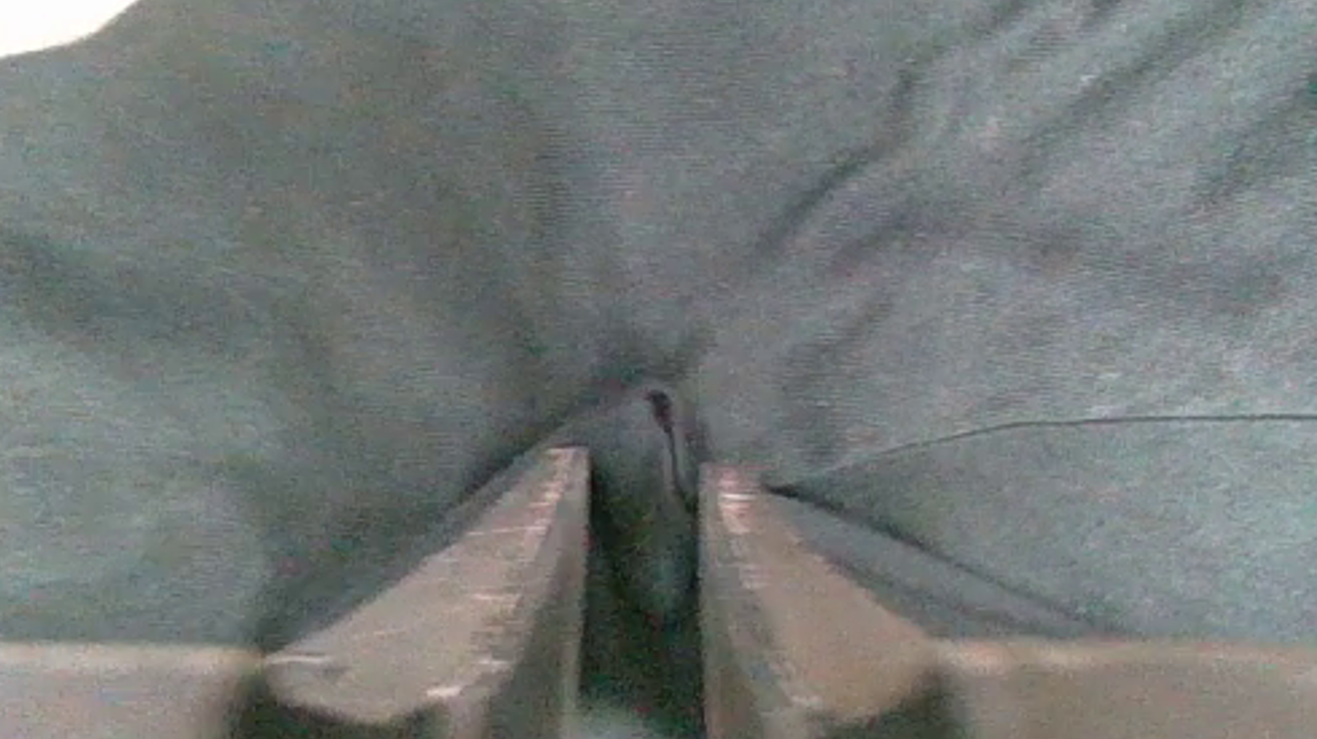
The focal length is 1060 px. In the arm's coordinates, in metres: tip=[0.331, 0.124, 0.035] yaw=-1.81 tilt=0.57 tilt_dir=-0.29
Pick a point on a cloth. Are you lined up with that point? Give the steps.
Cloth: pixel (985, 149)
Where the gripper would land: (636, 469)
Error right in the image ≈ 0.047 m
Error up in the image ≈ 0.048 m
Image right, in the arm's axes = (cos(yaw), sin(yaw)) = (cos(-1.81), sin(-1.81)) = (-0.237, -0.972)
Image up, in the arm's axes = (-sin(yaw), cos(yaw)) = (0.972, -0.237)
Move = error right × image right + error up × image up = 0.047 × (-0.237, -0.972) + 0.048 × (0.972, -0.237) = (0.036, -0.057) m
New position = tip + move = (0.331, 0.124) + (0.036, -0.057) = (0.367, 0.067) m
Distance to move = √(0.036² + (-0.057)²) = 0.067 m
Lined up (within 0.02 m)? 0.067 ≥ 0.02, so no
